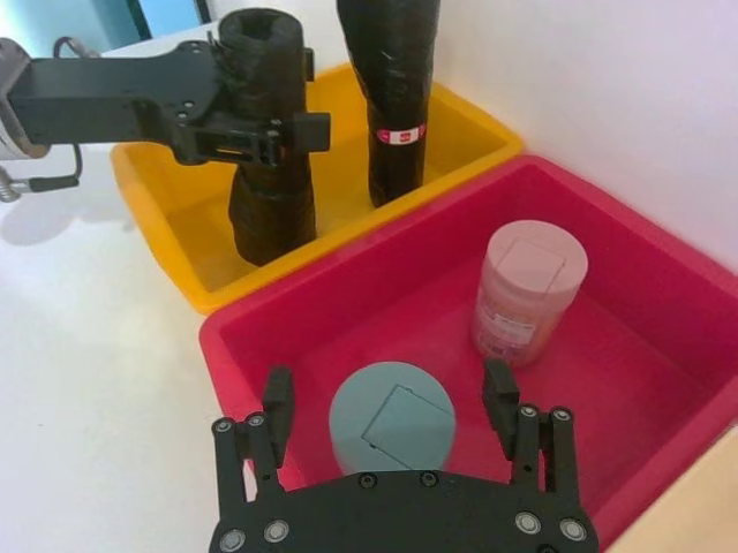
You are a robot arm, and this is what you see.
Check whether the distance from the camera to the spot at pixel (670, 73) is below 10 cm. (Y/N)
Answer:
N
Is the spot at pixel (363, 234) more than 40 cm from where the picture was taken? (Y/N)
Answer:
N
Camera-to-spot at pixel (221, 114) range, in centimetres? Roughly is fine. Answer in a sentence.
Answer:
The camera is 21 cm from the spot at pixel (221, 114).
